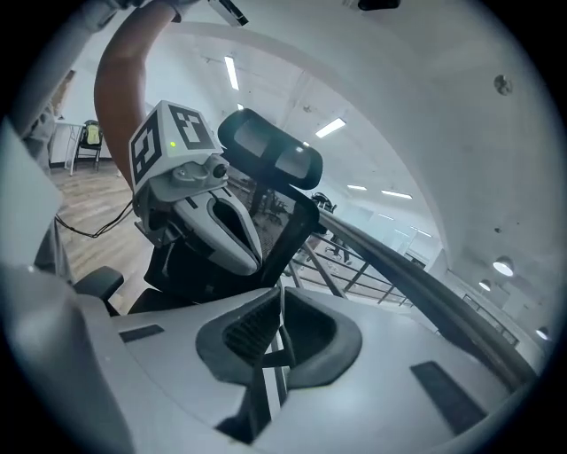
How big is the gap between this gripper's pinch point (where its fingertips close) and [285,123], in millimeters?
6103

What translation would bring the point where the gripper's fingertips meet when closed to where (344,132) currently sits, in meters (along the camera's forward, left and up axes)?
(3.569, -1.998, 3.002)

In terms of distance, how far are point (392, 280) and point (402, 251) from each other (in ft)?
17.80

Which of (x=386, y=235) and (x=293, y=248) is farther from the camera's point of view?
(x=386, y=235)

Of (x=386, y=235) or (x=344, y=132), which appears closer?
(x=344, y=132)

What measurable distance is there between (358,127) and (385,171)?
7.198ft

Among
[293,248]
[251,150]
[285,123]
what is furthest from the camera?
[285,123]

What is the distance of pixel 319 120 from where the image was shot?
12.101 feet

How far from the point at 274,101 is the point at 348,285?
17.941 feet

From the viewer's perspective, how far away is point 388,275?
0.34 m

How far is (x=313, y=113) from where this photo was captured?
353.0cm

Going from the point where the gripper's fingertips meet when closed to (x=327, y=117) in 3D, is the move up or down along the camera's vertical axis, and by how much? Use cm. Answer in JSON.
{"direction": "up", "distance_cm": 330.0}

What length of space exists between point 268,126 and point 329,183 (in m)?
7.13

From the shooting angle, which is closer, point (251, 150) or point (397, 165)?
point (251, 150)

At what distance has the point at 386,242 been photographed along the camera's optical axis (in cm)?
457.6

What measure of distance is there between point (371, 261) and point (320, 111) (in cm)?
458.5

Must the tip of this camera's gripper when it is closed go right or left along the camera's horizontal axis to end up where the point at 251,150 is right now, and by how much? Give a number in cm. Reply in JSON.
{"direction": "left", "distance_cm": 9.8}

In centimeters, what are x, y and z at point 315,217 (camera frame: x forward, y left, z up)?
(50.9, -12.6, 2.1)

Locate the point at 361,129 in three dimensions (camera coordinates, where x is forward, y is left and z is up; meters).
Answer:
(3.145, -2.315, 2.736)

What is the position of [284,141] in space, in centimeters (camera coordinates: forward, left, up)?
(41.9, -0.6, 27.9)

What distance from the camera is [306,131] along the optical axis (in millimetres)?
4650

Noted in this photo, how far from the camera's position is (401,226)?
4.32m

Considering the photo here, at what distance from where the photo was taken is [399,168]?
3558 mm

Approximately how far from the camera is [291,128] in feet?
15.96

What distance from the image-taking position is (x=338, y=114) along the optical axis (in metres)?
3.06

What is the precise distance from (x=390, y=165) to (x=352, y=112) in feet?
7.72

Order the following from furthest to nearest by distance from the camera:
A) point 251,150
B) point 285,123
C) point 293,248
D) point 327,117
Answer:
point 285,123
point 327,117
point 293,248
point 251,150
